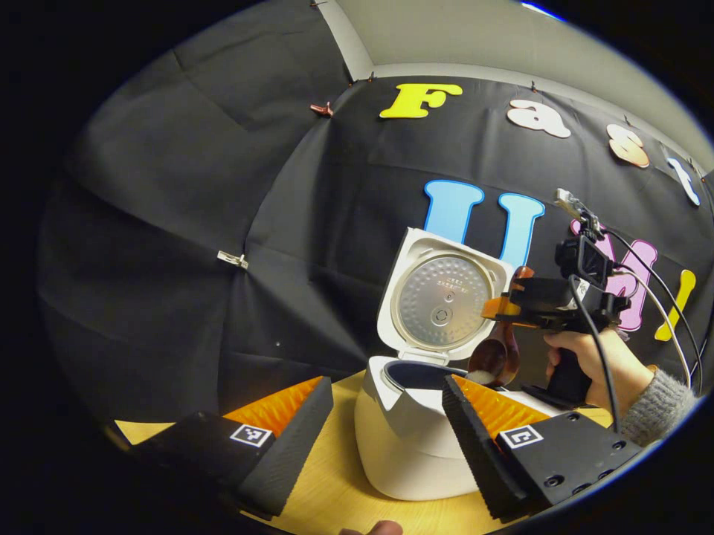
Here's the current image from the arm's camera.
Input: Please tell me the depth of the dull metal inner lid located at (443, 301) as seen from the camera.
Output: 41.8 cm
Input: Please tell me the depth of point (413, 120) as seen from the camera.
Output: 67.4 cm
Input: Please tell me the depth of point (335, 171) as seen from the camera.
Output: 73.3 cm
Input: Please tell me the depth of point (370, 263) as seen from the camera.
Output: 65.9 cm
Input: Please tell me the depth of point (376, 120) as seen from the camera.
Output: 72.7 cm
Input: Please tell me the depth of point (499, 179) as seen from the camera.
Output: 51.8 cm
